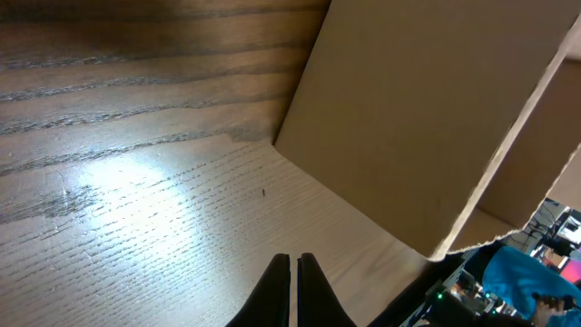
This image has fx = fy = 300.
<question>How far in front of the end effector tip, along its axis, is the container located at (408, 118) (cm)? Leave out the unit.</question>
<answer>3.9</answer>
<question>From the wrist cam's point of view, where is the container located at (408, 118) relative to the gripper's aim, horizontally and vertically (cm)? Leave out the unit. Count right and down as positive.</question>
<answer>4.6, -3.8</answer>
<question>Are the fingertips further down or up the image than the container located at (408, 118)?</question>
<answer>down</answer>
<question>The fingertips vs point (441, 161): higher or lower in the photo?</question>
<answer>lower</answer>
